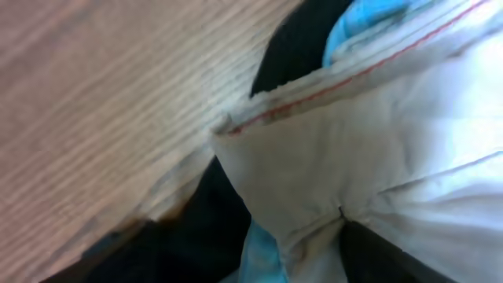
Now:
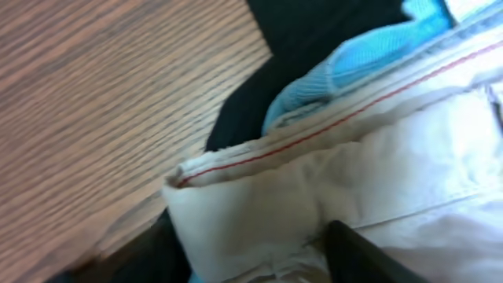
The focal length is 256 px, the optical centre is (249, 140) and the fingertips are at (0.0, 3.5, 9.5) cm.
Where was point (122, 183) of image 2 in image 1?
[159, 142]
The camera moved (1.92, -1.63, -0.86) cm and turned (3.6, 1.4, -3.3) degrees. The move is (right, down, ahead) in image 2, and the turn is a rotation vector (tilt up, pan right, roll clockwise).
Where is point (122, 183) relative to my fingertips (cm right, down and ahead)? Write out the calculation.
Match in image 1: (159, 142)
Lens distortion: small
Corrected for the turn = (159, 142) rotated by (-3.6, -1.4, 3.3) degrees = (151, 153)
Disparity in y = 153 − 183 = -30 px
Pixels from centre = 153 − 140 = 13 px
Depth = (focal length × move down − pixels from centre × move ahead) / disparity = (256 × (-1.63) − 13 × (-0.86)) / (-30) = (-417.28 − (-11.18)) / (-30) = -406.1 / (-30) = 13.5 cm
Right of the camera = (x − centre x) × depth / focal length = (122 − 249) × 13.5 / 256 = -6.7 cm
Down from the camera = (y − centre y) × depth / focal length = (183 − 140) × 13.5 / 256 = 2.3 cm
From the fingertips = (right, down, depth) − fingertips = (-6.7, 2.3, 13.5) − (0.0, 3.5, 9.5) = (-6.7, -1.2, 4.0) cm
Would the fingertips close on that exact spot? no
